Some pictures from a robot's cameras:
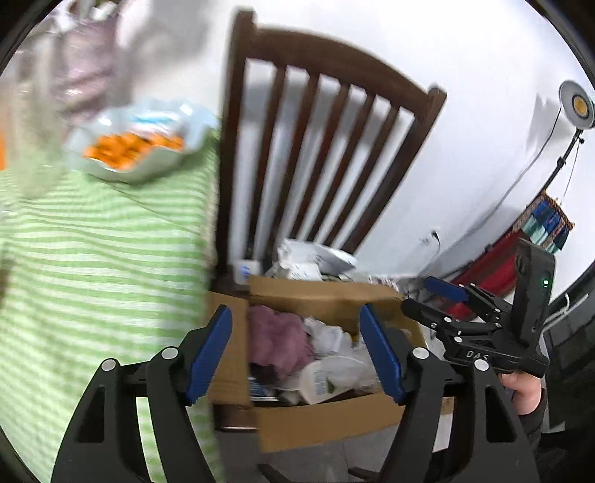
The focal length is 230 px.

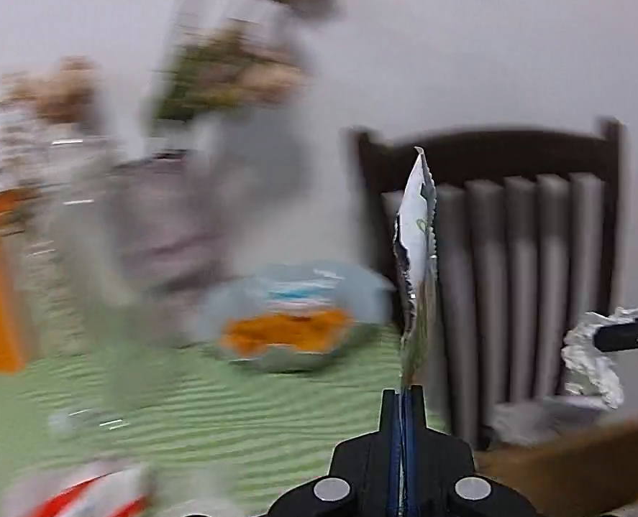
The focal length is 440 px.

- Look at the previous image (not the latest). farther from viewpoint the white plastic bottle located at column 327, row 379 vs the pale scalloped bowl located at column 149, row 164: white plastic bottle
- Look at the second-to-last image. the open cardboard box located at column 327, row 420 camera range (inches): 8
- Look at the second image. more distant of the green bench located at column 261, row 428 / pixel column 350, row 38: pixel column 350, row 38
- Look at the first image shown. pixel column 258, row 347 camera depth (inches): 11
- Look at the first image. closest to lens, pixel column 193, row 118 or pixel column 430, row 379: pixel column 430, row 379
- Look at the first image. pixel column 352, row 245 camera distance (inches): 23
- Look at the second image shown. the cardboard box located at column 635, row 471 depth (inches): 17
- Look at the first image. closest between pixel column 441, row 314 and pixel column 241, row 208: pixel column 441, row 314
